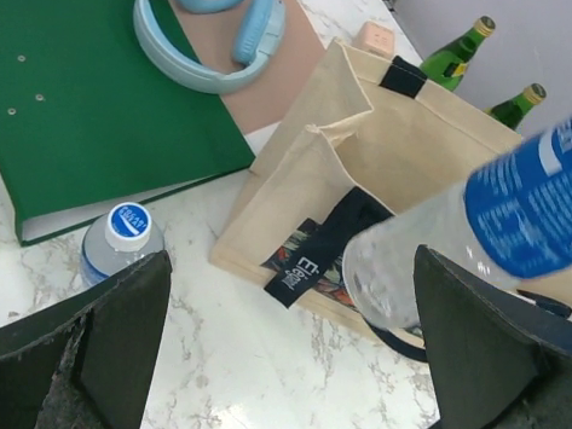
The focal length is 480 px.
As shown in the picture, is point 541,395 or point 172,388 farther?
point 172,388

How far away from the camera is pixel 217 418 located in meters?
0.49

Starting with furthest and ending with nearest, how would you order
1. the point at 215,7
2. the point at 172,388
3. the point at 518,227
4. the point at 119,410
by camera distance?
the point at 215,7 > the point at 172,388 > the point at 518,227 > the point at 119,410

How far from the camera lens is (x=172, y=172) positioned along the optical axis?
0.54m

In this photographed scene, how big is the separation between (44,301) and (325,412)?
321mm

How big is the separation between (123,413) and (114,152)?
17.48 inches

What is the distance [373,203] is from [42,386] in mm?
298

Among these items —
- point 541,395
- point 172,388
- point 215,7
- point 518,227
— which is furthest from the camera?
point 215,7

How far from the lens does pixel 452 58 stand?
2.279 feet

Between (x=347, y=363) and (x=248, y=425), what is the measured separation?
5.44 inches

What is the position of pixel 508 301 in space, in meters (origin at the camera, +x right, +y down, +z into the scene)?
(0.047, 0.018, 0.099)

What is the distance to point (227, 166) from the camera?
1.941ft

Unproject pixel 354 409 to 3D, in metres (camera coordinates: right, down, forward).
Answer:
(0.079, 0.223, 0.544)

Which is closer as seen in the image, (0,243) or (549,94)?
(0,243)

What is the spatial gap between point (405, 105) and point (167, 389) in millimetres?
371

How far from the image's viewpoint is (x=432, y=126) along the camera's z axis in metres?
0.47

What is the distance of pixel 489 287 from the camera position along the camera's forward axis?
110 millimetres

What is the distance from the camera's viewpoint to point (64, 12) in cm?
56.6

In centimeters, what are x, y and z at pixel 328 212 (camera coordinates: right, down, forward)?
(3.8, -0.2, 42.1)

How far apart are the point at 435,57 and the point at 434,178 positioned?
11.33 inches

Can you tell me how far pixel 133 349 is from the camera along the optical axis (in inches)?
4.59

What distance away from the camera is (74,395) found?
0.09 metres

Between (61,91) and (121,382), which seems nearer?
(121,382)
